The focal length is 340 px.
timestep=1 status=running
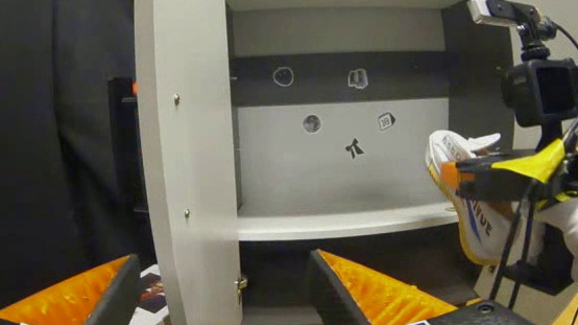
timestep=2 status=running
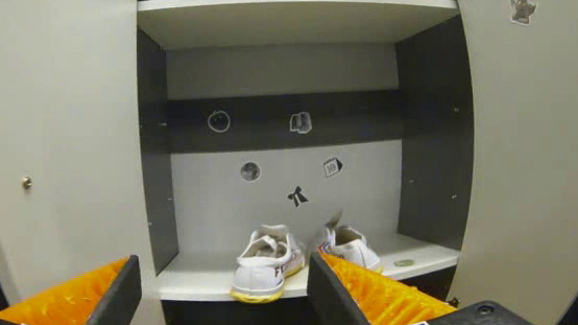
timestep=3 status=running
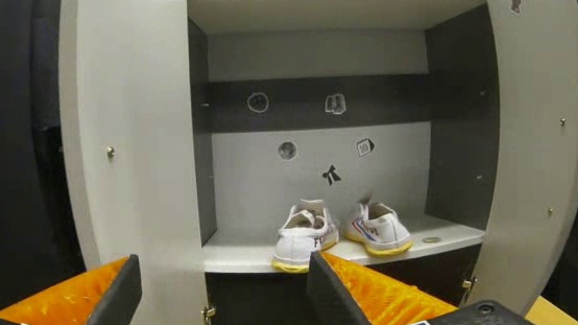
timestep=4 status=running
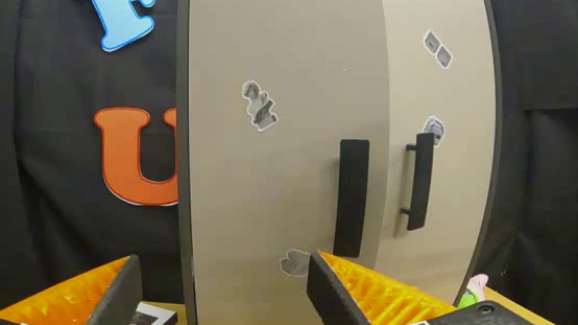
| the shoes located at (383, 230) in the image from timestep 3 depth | 18.1 inches |
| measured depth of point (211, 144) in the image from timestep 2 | 25.1 inches |
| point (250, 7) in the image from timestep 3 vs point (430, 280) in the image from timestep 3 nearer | Point (250, 7) in the image from timestep 3 |
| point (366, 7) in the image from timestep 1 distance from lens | 23.5 inches |
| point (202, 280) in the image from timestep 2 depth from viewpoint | 19.1 inches |
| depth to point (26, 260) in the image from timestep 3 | 28.8 inches |
